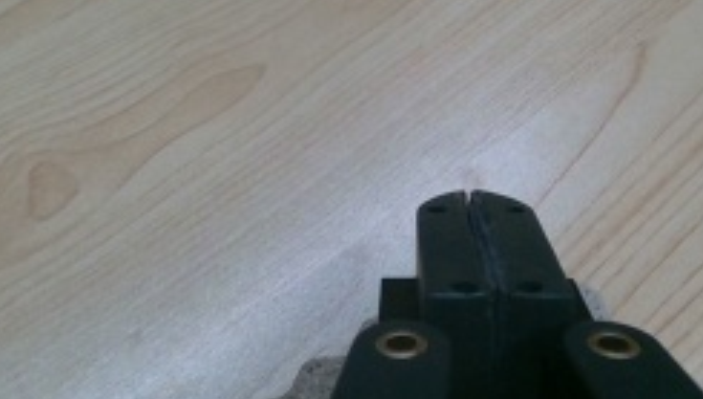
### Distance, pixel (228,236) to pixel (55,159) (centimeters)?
Somewhere around 4.7cm.

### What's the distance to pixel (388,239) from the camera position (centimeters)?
I'd estimate 14.1cm.

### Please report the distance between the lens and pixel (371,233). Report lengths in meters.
It's roughly 0.142m from the lens.

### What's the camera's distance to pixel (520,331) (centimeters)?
Its depth is about 7.8cm.

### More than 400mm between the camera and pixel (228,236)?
nope

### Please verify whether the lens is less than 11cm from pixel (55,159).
nope

